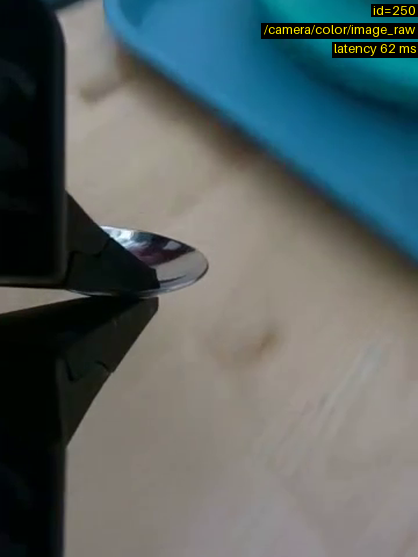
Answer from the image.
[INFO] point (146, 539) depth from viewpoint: 13.4 cm
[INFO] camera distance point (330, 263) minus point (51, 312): 9.4 cm
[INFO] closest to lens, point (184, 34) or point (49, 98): Point (49, 98)
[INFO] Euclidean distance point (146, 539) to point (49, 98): 14.6 cm
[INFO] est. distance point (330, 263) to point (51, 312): 13.2 cm
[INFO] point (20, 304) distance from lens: 16.8 cm
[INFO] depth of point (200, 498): 13.9 cm
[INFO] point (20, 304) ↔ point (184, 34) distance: 20.4 cm
